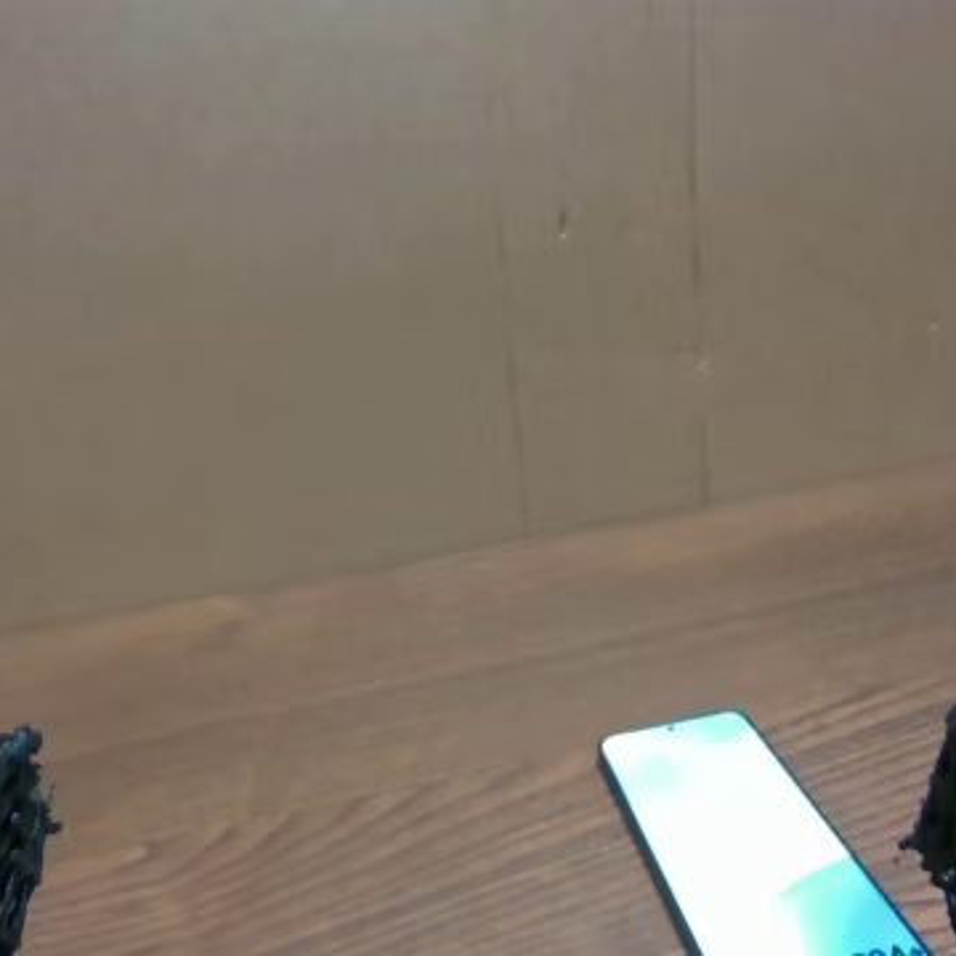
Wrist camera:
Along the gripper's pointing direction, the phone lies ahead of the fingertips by 15.3 cm.
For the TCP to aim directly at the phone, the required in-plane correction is 11.6 cm right and 20.9 cm down.
